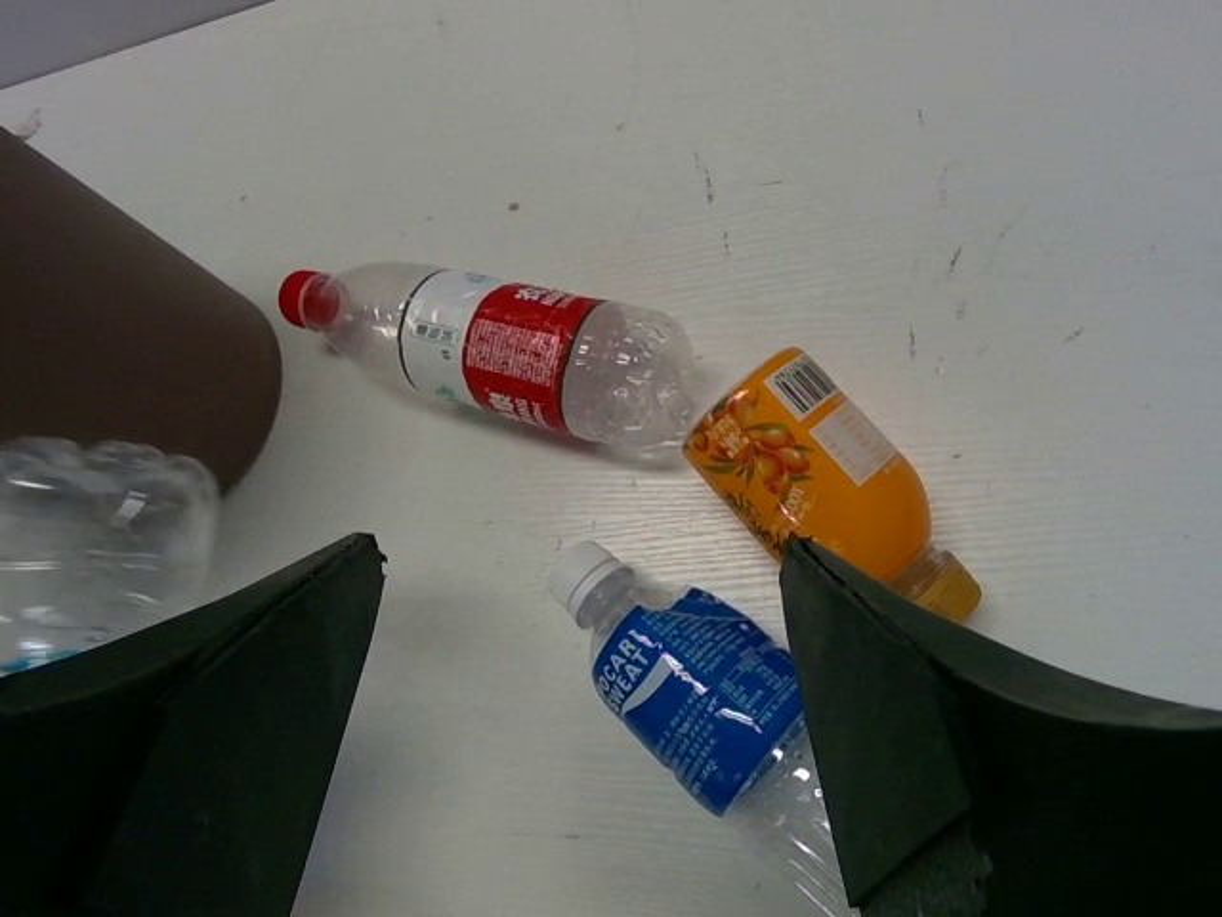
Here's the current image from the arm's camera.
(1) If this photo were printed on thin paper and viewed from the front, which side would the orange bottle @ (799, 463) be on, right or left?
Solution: right
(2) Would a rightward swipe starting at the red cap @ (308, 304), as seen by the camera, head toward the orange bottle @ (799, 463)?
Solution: yes
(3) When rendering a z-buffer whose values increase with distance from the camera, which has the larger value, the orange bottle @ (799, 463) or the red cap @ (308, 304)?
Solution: the red cap
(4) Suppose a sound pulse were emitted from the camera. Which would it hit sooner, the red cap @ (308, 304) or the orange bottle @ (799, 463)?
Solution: the orange bottle
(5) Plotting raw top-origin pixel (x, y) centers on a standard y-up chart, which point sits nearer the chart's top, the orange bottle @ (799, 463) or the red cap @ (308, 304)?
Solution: the orange bottle
